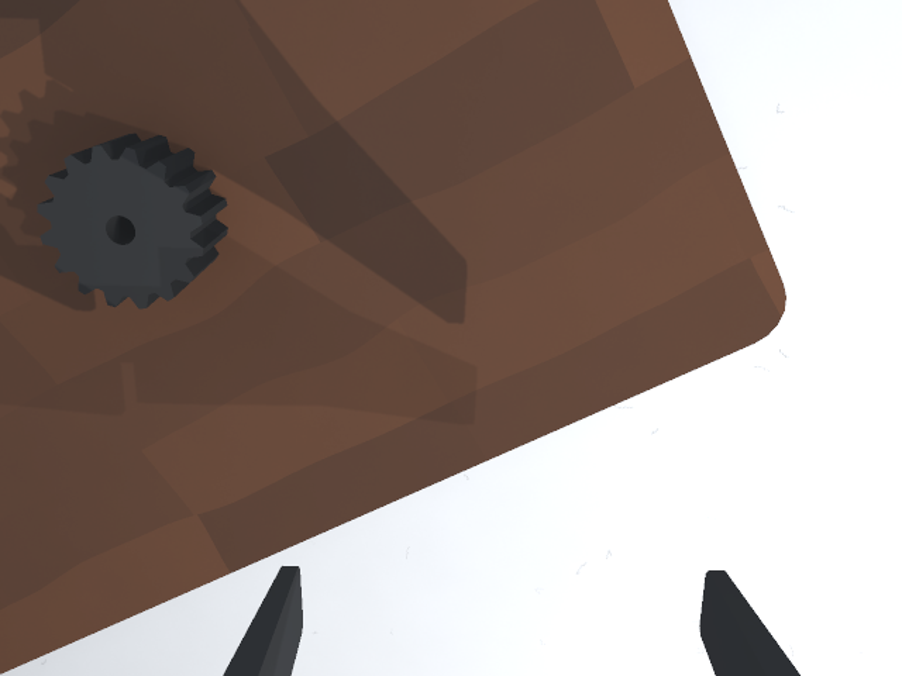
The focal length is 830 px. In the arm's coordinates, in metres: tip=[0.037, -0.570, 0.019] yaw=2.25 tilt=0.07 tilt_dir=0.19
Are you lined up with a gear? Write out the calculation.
Gear: pixel (154, 209)
Spot straight below the gripper: (497, 422)
Offset right in the picture ≈ -0.092 m
Offset up in the picture ≈ 0.071 m
Picture right, in the arm's axes = (cos(yaw), sin(yaw)) = (cos(2.25), sin(2.25)) = (-0.628, 0.778)
Picture up, in the arm's axes = (-sin(yaw), cos(yaw)) = (-0.778, -0.628)
Move = offset right · picture right + offset up · picture up = -0.092 · (-0.628, 0.778) + 0.071 · (-0.778, -0.628) = (0.003, -0.116) m
Target = tip + move = (0.037, -0.570) + (0.003, -0.116) = (0.040, -0.686) m
Length of the move = √(0.003² + (-0.116)²) = 0.116 m
Lined up (within 0.02 m)? 0.116 ≥ 0.02, so no
